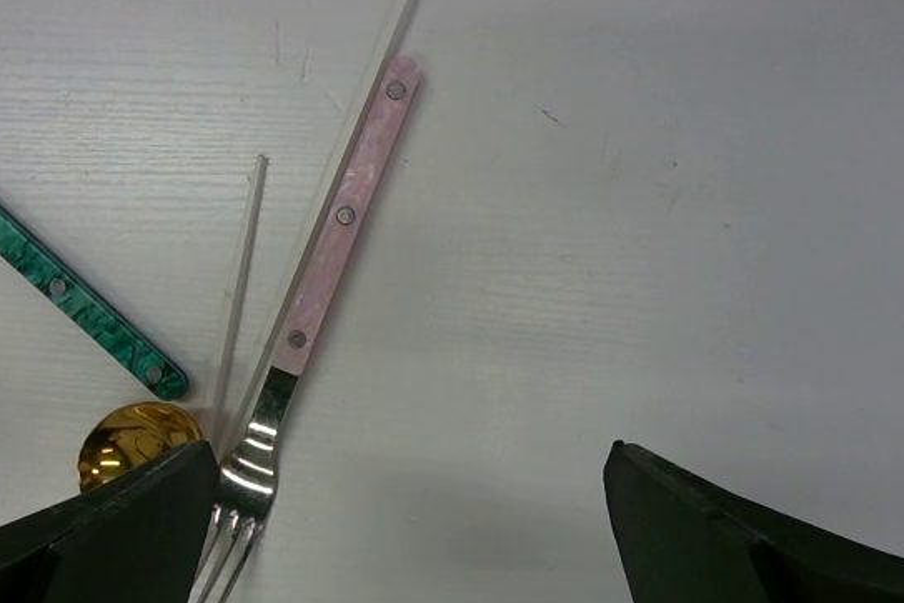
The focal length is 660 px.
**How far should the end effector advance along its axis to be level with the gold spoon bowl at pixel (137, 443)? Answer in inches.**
About 1.5 in

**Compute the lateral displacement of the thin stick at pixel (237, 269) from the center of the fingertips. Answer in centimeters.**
6.2 cm to the left

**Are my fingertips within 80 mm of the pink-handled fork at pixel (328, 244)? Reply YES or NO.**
NO

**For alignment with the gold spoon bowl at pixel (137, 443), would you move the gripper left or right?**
Left

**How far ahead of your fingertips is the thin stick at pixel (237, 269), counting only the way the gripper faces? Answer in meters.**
About 0.100 m

